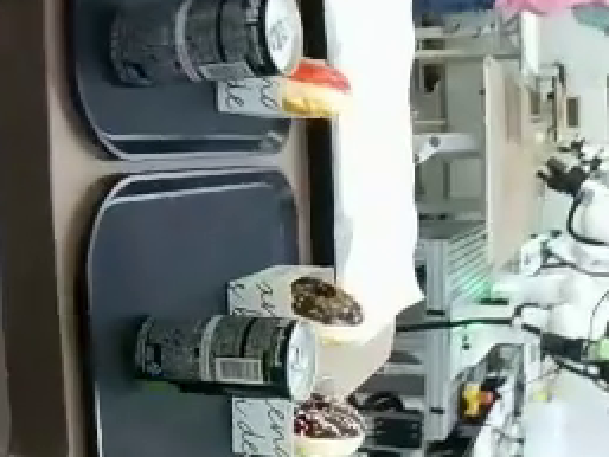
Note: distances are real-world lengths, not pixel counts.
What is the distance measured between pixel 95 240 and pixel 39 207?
0.079 meters

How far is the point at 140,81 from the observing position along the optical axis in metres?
0.527

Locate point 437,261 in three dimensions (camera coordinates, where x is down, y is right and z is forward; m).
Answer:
(0.129, 0.534, 3.400)

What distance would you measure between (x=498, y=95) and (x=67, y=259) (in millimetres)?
3182

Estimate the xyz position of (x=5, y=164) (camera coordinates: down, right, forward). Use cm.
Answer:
(-3.4, -15.2, 41.9)

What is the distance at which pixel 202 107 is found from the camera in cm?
64.2

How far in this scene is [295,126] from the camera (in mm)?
839

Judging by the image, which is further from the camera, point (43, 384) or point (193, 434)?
point (193, 434)

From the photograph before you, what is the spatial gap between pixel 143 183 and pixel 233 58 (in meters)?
0.122

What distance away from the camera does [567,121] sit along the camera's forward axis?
4.592 meters

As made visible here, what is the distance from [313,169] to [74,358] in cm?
43.6

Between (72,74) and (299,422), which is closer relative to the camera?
(72,74)

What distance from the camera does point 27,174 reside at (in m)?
0.422

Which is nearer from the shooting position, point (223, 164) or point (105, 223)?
point (105, 223)

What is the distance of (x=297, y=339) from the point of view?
0.516m

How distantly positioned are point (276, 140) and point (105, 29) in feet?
0.904

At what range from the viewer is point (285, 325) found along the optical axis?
1.679 ft

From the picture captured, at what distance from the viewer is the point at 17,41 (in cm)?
41.5

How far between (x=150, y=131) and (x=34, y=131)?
151 millimetres

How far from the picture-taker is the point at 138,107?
0.554 metres

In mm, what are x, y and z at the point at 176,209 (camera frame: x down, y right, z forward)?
(-14, -91, 607)
